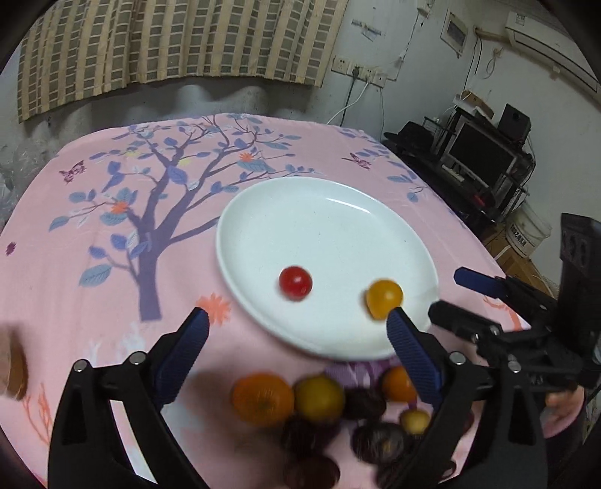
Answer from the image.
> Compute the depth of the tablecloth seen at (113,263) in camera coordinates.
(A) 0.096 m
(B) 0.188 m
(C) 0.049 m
(B) 0.188 m
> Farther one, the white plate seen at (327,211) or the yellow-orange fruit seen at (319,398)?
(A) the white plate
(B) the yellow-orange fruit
(A) the white plate
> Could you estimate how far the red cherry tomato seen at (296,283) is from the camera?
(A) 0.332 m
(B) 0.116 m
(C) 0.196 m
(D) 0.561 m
(C) 0.196 m
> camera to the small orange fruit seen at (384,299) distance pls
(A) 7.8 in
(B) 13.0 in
(A) 7.8 in
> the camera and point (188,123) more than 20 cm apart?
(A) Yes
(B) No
(A) Yes
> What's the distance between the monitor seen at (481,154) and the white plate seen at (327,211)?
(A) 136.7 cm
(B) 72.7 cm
(A) 136.7 cm
